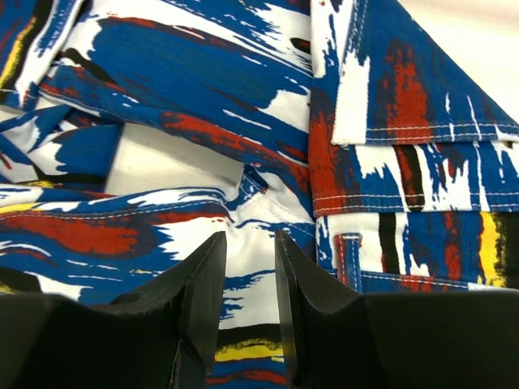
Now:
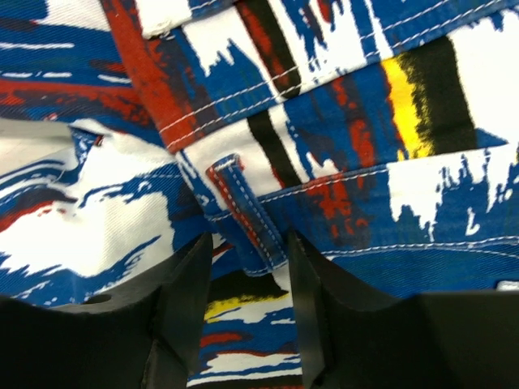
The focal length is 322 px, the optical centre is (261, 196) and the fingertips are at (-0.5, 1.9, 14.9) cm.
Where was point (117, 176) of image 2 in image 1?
[270, 217]
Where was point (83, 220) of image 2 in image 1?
[238, 236]
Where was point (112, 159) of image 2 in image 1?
[270, 205]
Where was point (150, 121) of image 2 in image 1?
[308, 191]
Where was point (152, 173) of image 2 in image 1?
[294, 225]
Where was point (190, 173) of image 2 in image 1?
[323, 233]
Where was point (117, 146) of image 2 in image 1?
[282, 198]
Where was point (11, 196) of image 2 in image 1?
[199, 202]
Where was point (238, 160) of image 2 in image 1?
[360, 238]
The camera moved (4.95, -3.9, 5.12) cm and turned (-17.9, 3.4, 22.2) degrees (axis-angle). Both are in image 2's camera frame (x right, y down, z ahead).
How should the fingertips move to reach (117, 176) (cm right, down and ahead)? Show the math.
Same point in image 1: (270, 217)
Lens distortion: small
With the camera's turn undone = (270, 217) rotated by (17.9, -3.4, -22.2) degrees = (239, 116)
Shift in x = 239 - 117 = 122 px
Pixels from centre = 239 - 261 = -22 px
Depth = (focal length × move right - pixels from centre × move ahead) / shift = (322 × 4.95 - (-22) × 5.12) / 122 = (1593.9 - (-112.64)) / 122 = 1706.54 / 122 = 14.0 cm
Right of the camera = (x - centre x) × depth / focal length = (117 - 261) × 14.0 / 322 = -6.3 cm
Down from the camera = (y - centre y) × depth / focal length = (176 - 196) × 14.0 / 322 = -0.9 cm
Offset = (right, down, depth) - fingertips = (-6.3, -0.9, 14.0) - (-0.5, 1.9, 14.9) = (-5.8, -2.8, -0.9) cm
Between the fingers? no
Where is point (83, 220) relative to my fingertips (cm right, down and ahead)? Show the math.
Same point in image 1: (238, 236)
Lens distortion: small
With the camera's turn undone = (238, 236) rotated by (17.9, -3.4, -22.2) degrees = (216, 147)
Shift in x = 216 - 83 = 133 px
Pixels from centre = 216 - 261 = -45 px
Depth = (focal length × move right - pixels from centre × move ahead) / shift = (322 × 4.95 - (-45) × 5.12) / 133 = (1593.9 - (-230.4)) / 133 = 1824.3 / 133 = 13.7 cm
Right of the camera = (x - centre x) × depth / focal length = (83 - 261) × 13.7 / 322 = -7.6 cm
Down from the camera = (y - centre y) × depth / focal length = (220 - 196) × 13.7 / 322 = 1.0 cm
Offset = (right, down, depth) - fingertips = (-7.6, 1.0, 13.7) - (-0.5, 1.9, 14.9) = (-7.1, -0.9, -1.2) cm
Between the fingers? no
